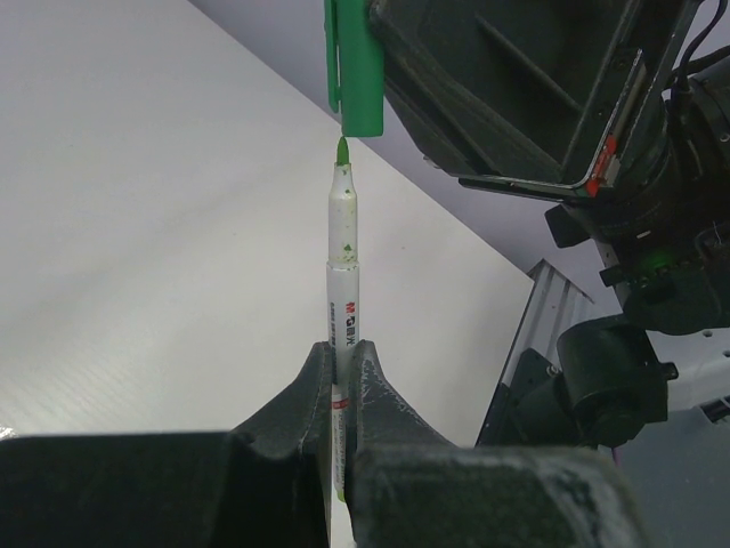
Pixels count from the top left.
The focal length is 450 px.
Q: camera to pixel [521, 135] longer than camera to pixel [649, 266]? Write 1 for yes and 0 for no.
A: 0
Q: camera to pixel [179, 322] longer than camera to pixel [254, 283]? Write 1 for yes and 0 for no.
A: 0
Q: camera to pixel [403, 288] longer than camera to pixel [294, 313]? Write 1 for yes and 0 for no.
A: 1
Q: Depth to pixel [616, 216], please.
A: 21.6 cm
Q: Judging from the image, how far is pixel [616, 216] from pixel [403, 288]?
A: 28.9 cm
